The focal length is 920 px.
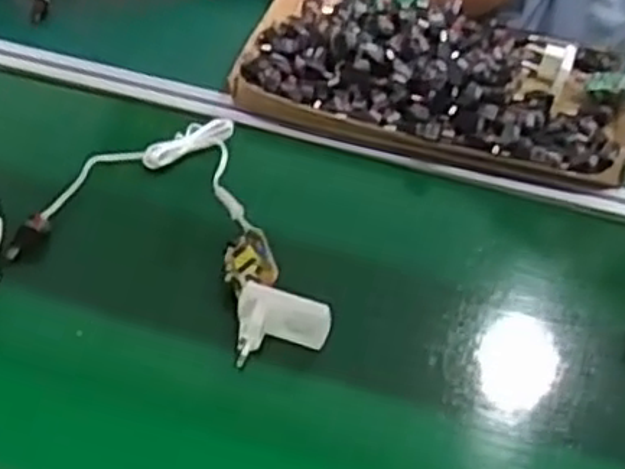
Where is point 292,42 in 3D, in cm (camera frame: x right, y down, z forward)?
(-2.0, -18.8, 90.4)

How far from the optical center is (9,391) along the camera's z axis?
2.176ft

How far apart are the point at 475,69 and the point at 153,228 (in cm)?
32.5

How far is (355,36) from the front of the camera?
0.869m

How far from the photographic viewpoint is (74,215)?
0.702m

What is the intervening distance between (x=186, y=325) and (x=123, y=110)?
1.933 feet

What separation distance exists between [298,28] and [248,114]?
148mm

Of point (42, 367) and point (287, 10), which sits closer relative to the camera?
point (42, 367)

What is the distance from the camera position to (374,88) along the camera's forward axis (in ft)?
2.732

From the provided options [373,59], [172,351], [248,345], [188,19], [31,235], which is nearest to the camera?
[248,345]

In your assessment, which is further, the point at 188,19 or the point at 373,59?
the point at 188,19

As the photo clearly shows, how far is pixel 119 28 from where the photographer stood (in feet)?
3.623

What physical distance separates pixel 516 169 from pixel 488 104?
6.4 cm

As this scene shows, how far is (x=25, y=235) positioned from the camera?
2.140 ft

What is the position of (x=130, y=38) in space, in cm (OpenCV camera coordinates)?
(-21.9, -23.6, 111.2)

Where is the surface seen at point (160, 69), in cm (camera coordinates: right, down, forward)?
(-18.6, -20.2, 113.5)

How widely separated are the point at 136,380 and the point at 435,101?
350mm

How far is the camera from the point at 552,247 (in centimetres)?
115.5

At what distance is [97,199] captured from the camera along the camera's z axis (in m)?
0.720

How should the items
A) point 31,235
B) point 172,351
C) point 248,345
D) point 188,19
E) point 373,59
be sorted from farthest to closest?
point 188,19
point 373,59
point 172,351
point 31,235
point 248,345

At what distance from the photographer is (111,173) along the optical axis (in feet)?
2.401

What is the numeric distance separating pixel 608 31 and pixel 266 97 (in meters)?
0.500

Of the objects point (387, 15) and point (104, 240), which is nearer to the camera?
point (104, 240)
